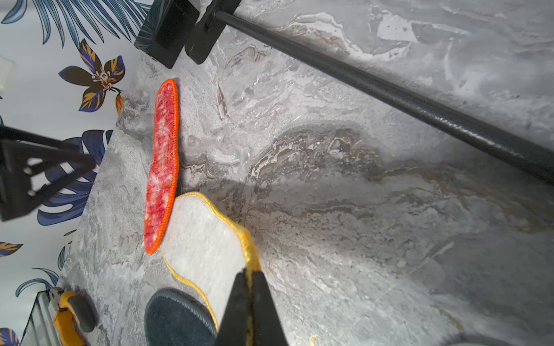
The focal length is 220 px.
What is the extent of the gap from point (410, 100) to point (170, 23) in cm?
35.1

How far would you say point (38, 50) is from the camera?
334 mm

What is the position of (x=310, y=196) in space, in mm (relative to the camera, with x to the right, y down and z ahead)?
(27, 18, 191)

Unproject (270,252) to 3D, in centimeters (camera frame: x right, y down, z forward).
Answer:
(-0.7, 6.4, 19.7)

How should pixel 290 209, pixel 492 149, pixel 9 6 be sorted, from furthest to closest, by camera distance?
1. pixel 9 6
2. pixel 290 209
3. pixel 492 149

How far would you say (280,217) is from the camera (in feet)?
0.654

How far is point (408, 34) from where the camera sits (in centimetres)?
18.3

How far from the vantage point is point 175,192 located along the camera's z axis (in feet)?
0.895

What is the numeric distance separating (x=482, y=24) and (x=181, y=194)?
0.304 meters

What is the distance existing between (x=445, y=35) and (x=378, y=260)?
15.8 cm

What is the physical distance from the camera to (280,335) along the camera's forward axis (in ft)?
0.216

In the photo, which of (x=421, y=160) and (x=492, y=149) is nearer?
(x=492, y=149)

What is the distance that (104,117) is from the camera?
17.37 inches

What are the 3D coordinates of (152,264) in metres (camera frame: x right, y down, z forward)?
(-0.156, 0.106, 0.265)

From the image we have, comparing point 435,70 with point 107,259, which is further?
point 107,259

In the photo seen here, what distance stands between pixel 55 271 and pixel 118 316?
301mm

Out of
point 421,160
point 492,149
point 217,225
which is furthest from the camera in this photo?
point 217,225

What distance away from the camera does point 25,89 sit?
0.331 meters

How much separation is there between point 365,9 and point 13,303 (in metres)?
0.720

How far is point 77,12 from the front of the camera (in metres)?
0.364

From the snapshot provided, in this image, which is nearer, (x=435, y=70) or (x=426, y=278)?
(x=426, y=278)

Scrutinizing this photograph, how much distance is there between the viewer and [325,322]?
16.7cm

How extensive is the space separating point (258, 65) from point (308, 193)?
0.506ft
